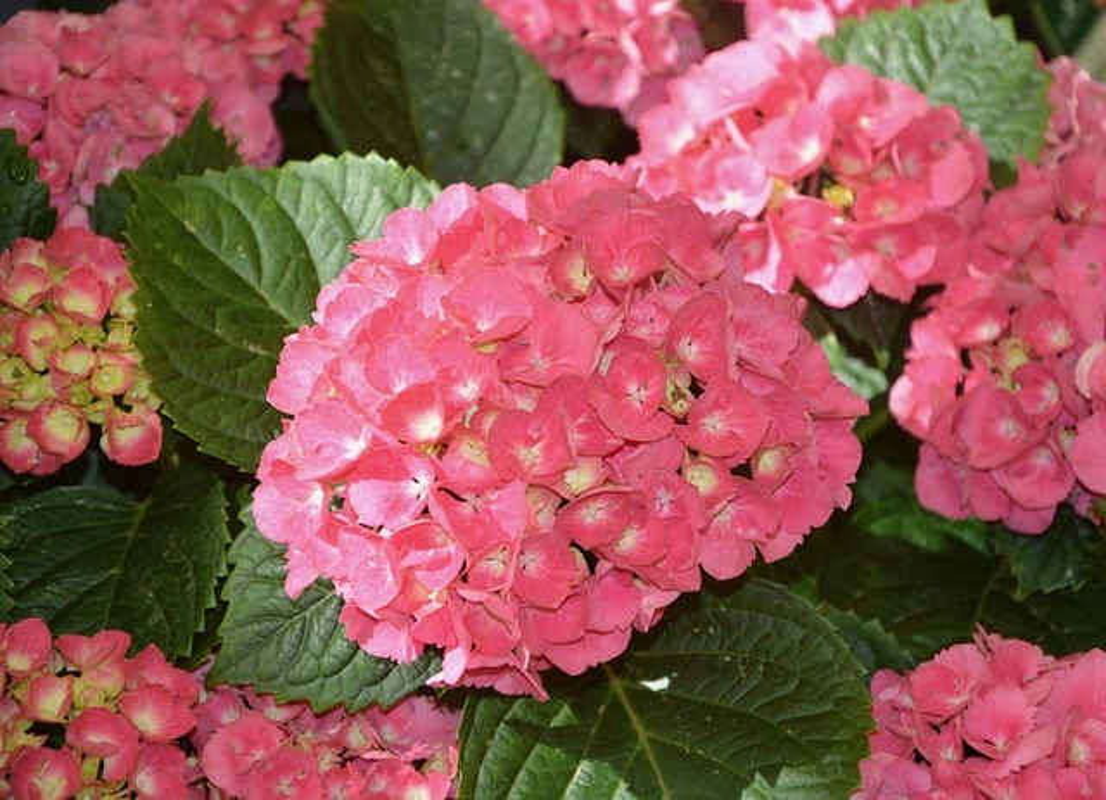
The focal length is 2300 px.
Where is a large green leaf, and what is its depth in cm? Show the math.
Position in the image: (244, 280)
Edge pixels: (165, 412), (327, 156)
Span in pixels = sqrt((327 - 165)**2 + (412 - 156)**2) = 303 px
Actual span ~ 8.5 cm
Distance = focal length * actual span / span in pixels = 2300 * 8.5 / 303 = 64.5 cm
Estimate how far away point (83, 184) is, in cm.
71.0
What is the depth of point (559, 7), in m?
0.797
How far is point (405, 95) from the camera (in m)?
0.757
